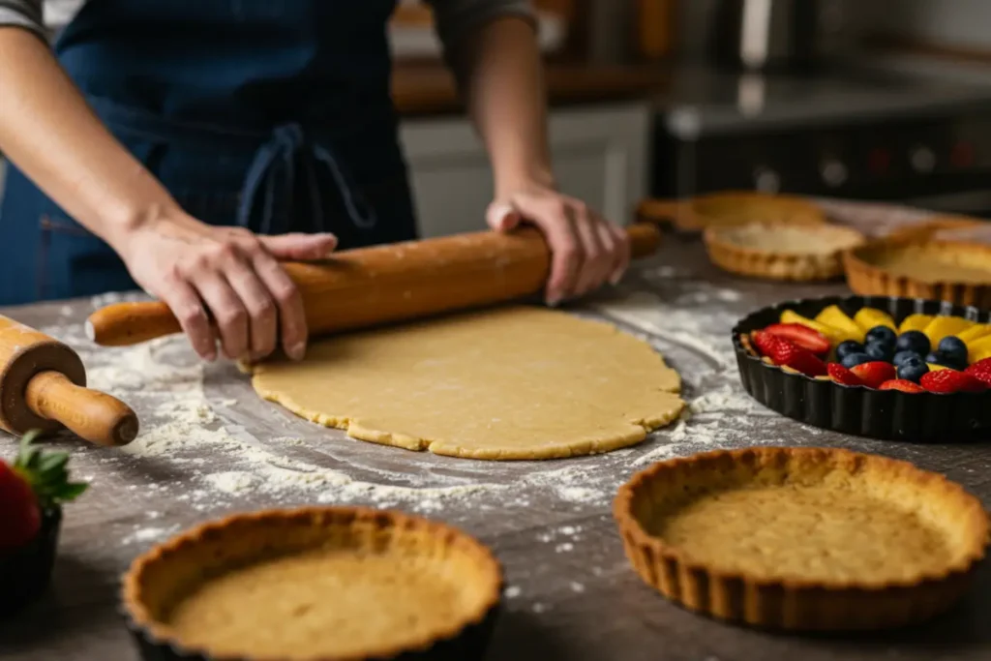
length estimate for the wooden rolling pin located at 387,284: 0.4 metres
length estimate for the rolled pastry dough located at 484,384: 0.3 metres
width (the apron tie knot located at 284,182): 0.1 metres
the empty tart shell located at 731,210 ↔ the rolled pastry dough located at 484,384 distance: 0.5 metres
the wooden rolling pin located at 387,284 depth value: 1.3 metres
the rolled pastry dough located at 484,384 z distance from camera: 1.2 metres
